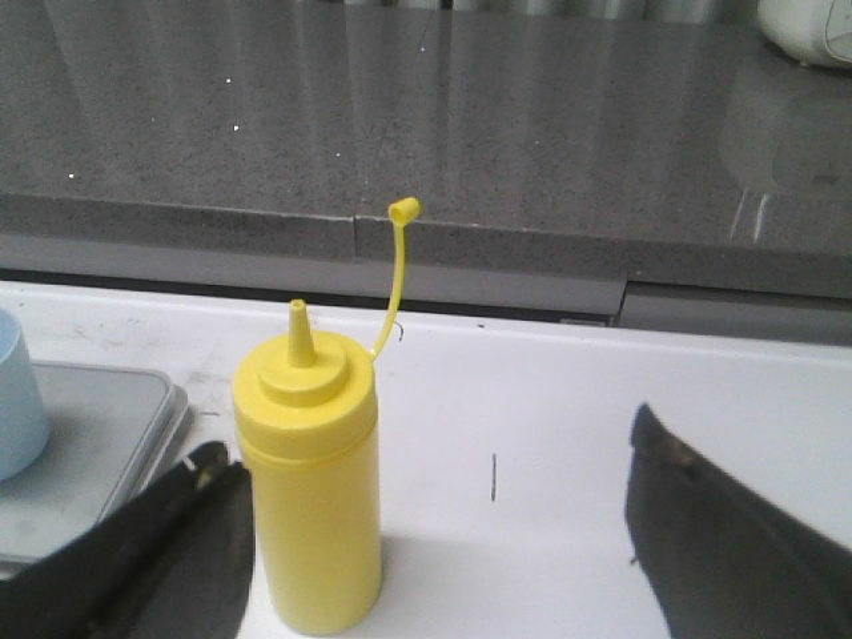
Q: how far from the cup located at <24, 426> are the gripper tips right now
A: Distance is 33.9 centimetres.
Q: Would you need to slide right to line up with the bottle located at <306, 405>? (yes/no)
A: No
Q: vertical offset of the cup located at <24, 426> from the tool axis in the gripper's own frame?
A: You'd move 12.2 centimetres down.
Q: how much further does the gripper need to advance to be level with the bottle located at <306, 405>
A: It's 13.4 centimetres.
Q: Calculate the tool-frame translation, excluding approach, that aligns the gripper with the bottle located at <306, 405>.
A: You'd move 5.0 centimetres left and 6.0 centimetres down.
